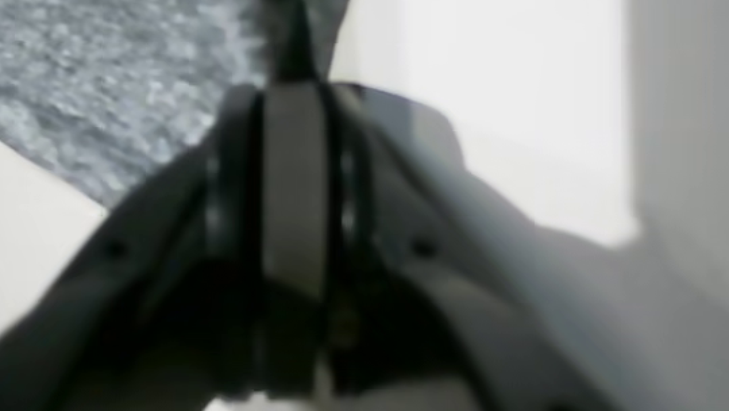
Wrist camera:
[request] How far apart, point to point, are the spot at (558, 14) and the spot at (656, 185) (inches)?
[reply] The distance is about 1.0 inches.
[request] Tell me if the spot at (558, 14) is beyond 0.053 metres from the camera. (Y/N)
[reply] Y
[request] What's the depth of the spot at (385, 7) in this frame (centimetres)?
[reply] About 10.6 centimetres from the camera.
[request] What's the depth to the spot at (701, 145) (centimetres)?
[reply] It's 8.9 centimetres away.
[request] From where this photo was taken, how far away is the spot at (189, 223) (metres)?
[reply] Roughly 0.093 metres.
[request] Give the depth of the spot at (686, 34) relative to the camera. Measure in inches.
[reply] That's 3.4 inches.
